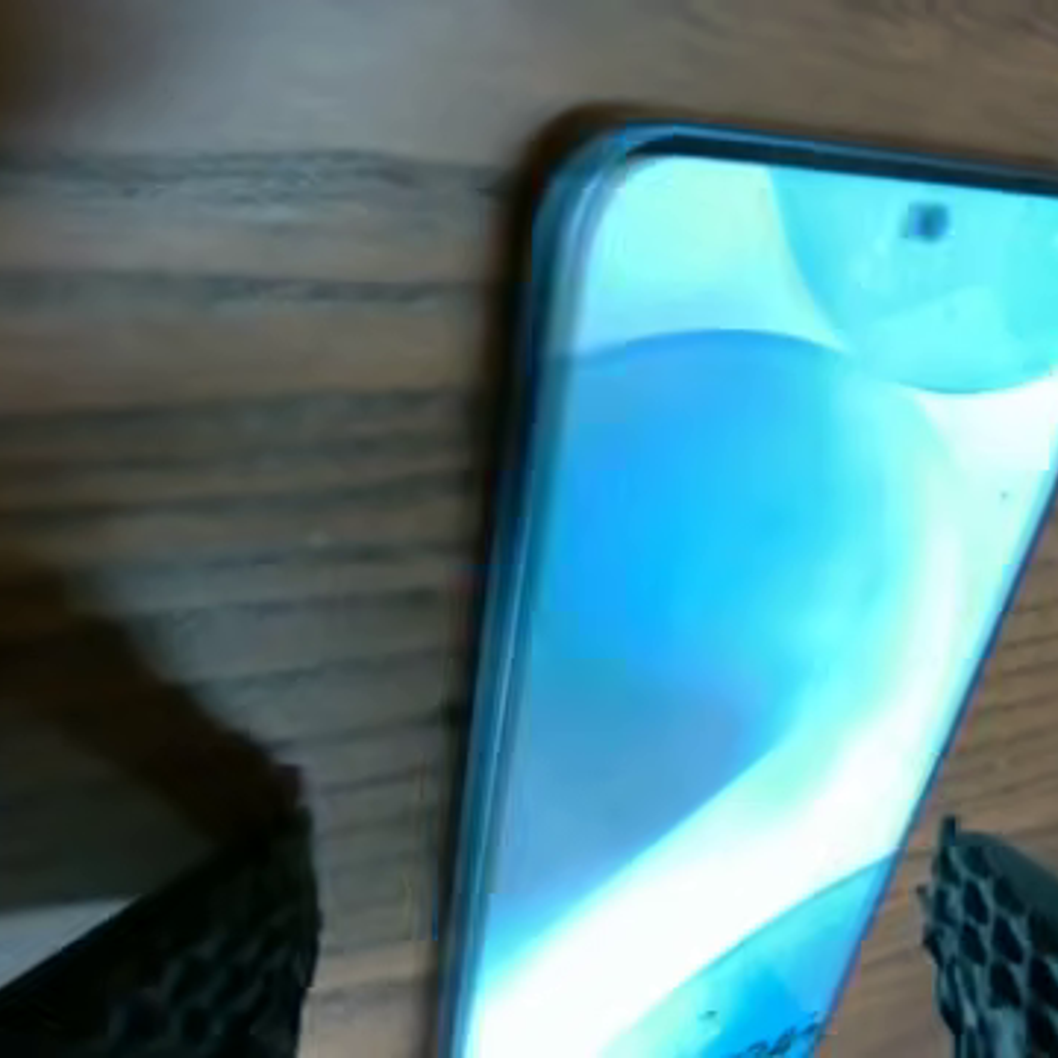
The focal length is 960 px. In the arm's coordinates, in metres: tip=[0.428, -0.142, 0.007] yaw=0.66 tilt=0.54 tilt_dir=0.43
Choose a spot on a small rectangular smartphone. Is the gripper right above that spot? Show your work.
Small rectangular smartphone: pixel (824, 312)
Going straight down, the gripper lands at: (570, 798)
Error right in the picture ≈ 0.026 m
Error up in the picture ≈ 0.050 m
Picture right, in the arm's axes = (cos(yaw), sin(yaw)) = (cos(0.66), sin(0.66)) = (0.790, 0.613)
Picture up, in the arm's axes = (-sin(yaw), cos(yaw)) = (-0.613, 0.790)
Move = error right × picture right + error up × picture up = 0.026 × (0.790, 0.613) + 0.050 × (-0.613, 0.790) = (-0.010, 0.055) m
Target = tip + move = (0.428, -0.142) + (-0.010, 0.055) = (0.418, -0.087) m
Distance to move = √((-0.010)² + 0.055²) = 0.056 m
Lined up (within 0.02 m)? 0.056 ≥ 0.02, so no
